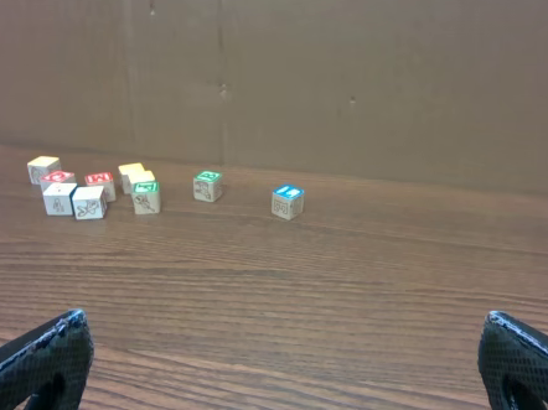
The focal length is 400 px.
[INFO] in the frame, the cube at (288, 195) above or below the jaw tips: above
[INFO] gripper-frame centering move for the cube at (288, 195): 0.4 cm right / 14.4 cm down
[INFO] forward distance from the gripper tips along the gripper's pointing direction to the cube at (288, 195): 37.1 cm
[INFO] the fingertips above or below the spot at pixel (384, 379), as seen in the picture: above
